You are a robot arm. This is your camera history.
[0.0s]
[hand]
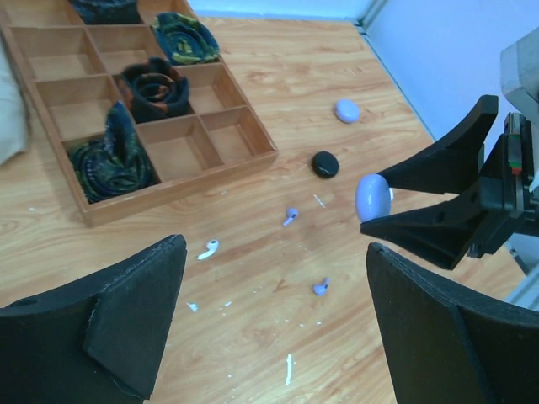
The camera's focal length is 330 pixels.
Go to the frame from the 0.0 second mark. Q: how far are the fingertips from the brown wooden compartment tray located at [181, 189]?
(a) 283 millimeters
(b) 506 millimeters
a
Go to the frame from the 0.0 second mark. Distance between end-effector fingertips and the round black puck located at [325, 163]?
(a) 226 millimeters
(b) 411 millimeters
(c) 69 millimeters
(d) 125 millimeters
b
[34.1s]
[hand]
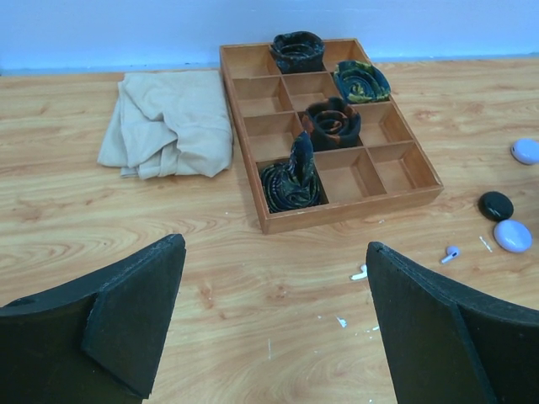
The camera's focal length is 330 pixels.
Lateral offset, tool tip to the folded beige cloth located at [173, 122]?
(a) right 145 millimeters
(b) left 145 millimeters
b
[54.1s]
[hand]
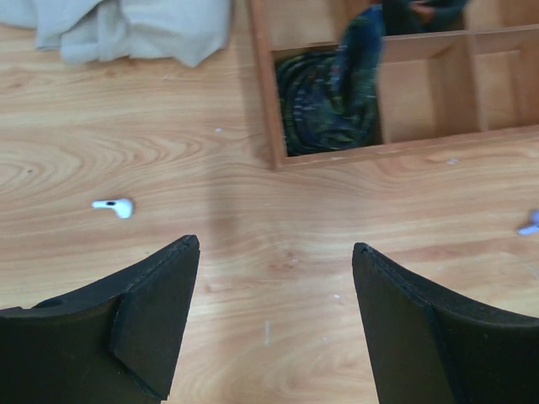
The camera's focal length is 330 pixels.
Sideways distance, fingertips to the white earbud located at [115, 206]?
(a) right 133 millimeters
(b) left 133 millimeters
b
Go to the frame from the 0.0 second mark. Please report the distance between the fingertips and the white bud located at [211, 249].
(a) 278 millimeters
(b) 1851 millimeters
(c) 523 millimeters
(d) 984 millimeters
a
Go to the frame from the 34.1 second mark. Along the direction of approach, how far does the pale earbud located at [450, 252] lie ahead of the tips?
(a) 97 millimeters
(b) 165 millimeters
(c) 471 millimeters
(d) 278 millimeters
b
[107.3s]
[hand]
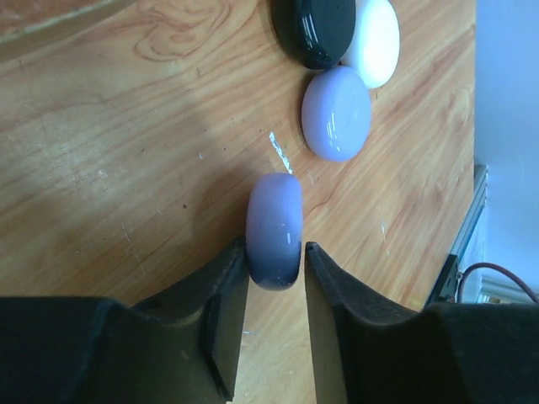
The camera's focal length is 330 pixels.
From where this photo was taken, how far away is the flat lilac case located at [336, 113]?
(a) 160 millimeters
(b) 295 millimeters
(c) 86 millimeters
a
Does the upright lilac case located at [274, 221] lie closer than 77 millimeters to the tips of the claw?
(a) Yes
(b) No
a
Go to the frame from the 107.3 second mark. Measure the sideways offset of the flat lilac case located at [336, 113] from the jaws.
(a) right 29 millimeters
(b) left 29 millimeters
a
